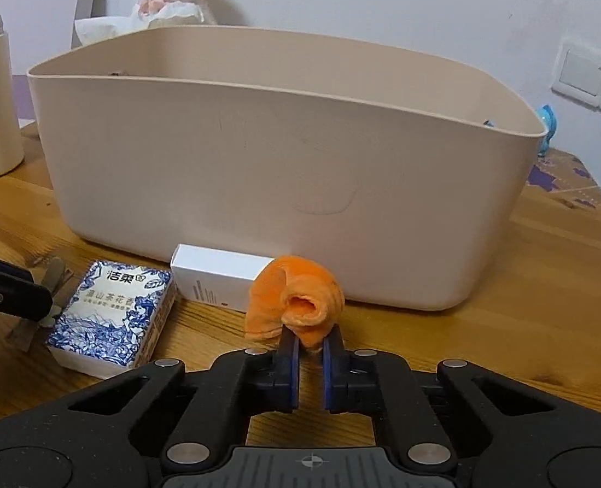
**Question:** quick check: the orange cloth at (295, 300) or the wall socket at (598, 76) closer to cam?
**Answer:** orange cloth

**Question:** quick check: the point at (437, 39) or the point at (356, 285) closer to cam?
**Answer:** point at (356, 285)

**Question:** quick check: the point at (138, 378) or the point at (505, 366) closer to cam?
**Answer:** point at (138, 378)

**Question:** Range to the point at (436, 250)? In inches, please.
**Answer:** 7.1

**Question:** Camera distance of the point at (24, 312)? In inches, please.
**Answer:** 5.8

